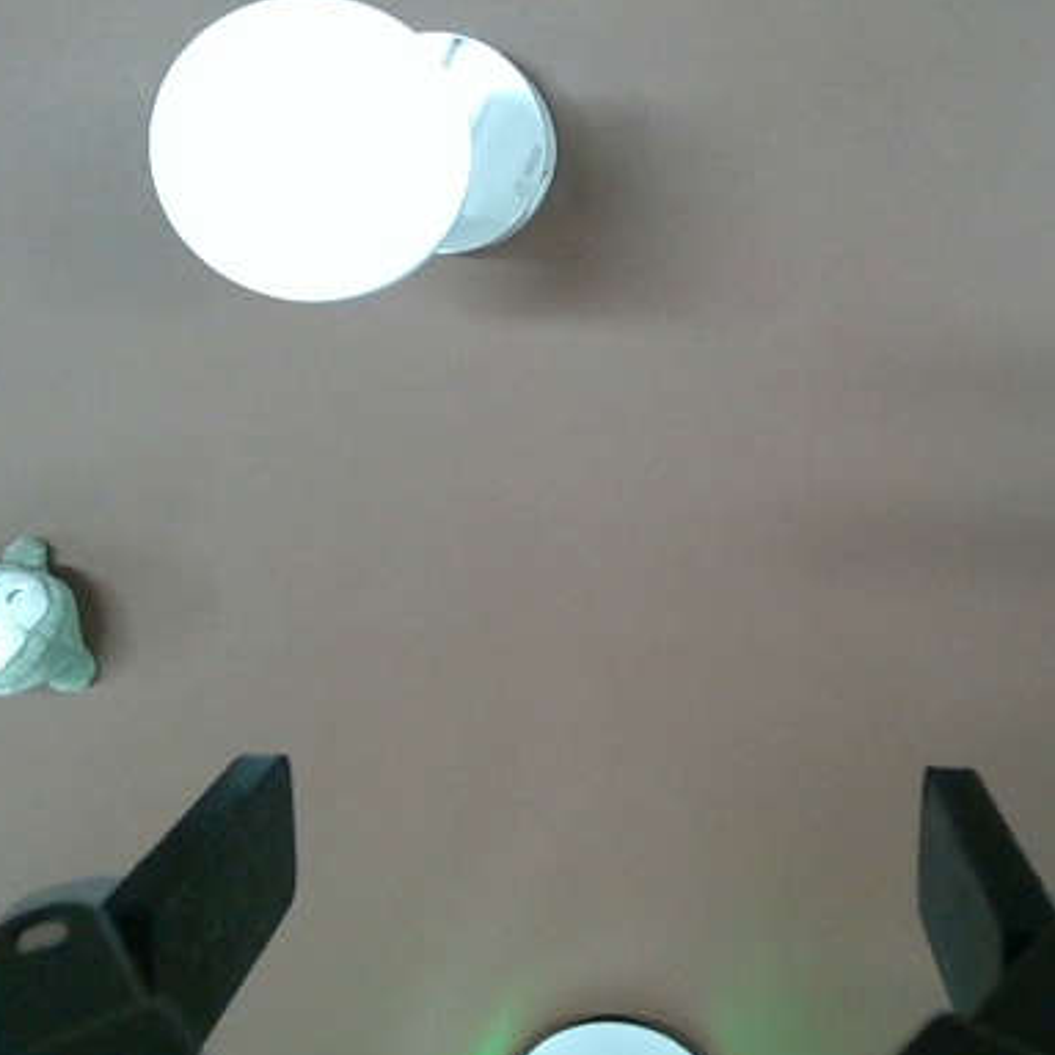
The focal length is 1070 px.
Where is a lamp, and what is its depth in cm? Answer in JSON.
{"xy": [331, 144], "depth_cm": 39.5}
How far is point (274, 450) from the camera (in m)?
0.650
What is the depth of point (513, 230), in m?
0.600
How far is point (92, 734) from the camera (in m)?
0.691
